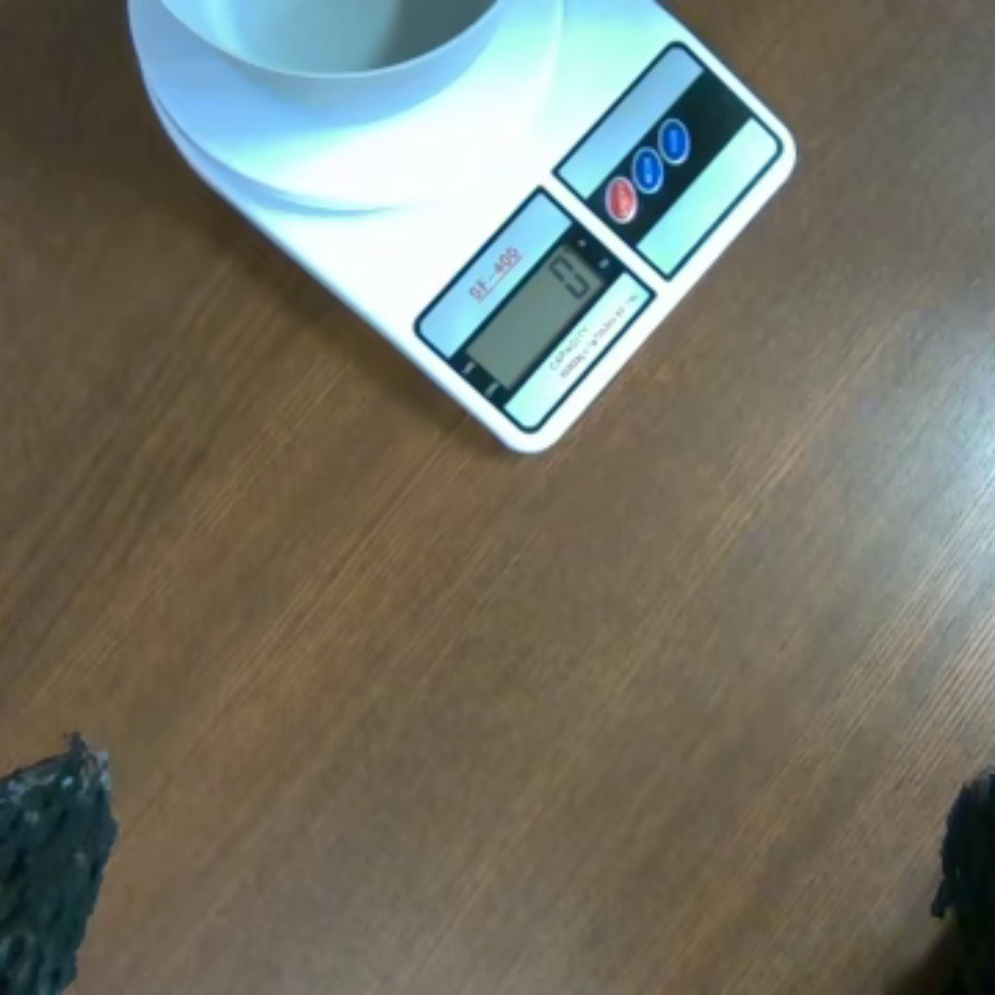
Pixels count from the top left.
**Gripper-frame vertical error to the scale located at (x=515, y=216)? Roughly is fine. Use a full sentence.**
In the gripper's frame, the vertical correction needed to align with the scale located at (x=515, y=216) is 1 inch up.

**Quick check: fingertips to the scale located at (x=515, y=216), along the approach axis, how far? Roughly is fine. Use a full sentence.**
Measured along the approach axis, the fingertips are short of the scale located at (x=515, y=216) by 10 inches.

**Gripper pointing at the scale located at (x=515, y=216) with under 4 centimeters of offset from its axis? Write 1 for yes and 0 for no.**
1

